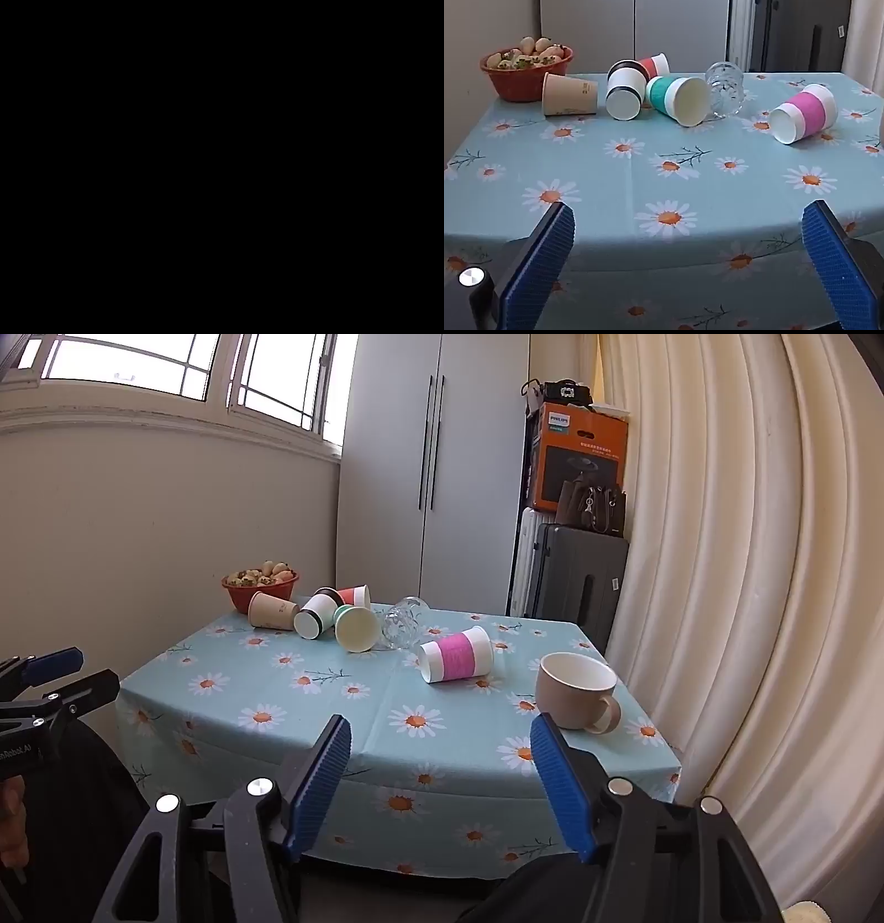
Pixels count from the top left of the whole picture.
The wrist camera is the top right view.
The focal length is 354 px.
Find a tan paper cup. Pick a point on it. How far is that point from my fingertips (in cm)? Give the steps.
Where the fingertips would meet: at (690, 206), depth: about 13.1 cm
Tan paper cup: at (569, 95), depth: about 51.6 cm
Ahead = object depth - fingertip depth = 51.6 - 13.1 = 38.5 cm
Right of the fingertips: about -18.7 cm
Down from the fingertips: about -6.3 cm
Straight-line distance = sqrt(ahead^2 + right^2 + down^2) = sqrt(38.5^2 + (-18.7)^2 + (-6.3)^2) = 43.3 cm
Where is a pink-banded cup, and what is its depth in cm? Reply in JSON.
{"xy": [802, 114], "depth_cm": 46.9}
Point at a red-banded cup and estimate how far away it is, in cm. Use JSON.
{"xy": [655, 65], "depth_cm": 61.5}
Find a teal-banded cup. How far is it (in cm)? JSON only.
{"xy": [679, 100], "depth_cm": 50.6}
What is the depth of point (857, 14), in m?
1.34
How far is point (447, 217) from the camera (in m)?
0.29
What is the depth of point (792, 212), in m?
0.35
